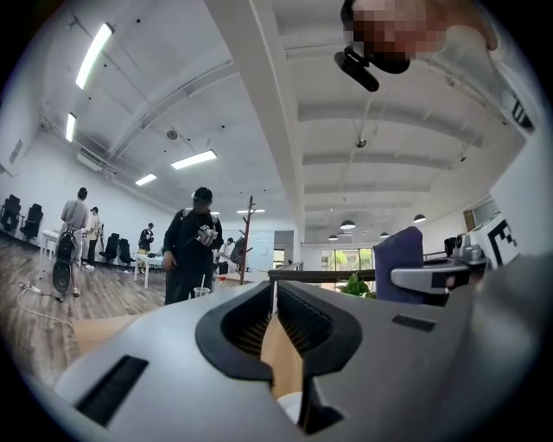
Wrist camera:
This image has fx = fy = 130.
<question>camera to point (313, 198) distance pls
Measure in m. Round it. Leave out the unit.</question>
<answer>4.9</answer>
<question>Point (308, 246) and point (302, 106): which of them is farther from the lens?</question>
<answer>point (308, 246)</answer>
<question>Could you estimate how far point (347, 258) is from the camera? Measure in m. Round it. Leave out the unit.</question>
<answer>5.1</answer>
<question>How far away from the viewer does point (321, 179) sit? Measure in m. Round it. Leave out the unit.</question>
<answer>4.0</answer>
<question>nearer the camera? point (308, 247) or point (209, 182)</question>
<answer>point (209, 182)</answer>
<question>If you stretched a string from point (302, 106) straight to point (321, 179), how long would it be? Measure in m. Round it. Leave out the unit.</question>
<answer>2.4</answer>
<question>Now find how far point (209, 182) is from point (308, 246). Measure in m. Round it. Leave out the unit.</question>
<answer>4.7</answer>
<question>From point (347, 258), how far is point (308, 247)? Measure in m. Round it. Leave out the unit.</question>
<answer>1.8</answer>
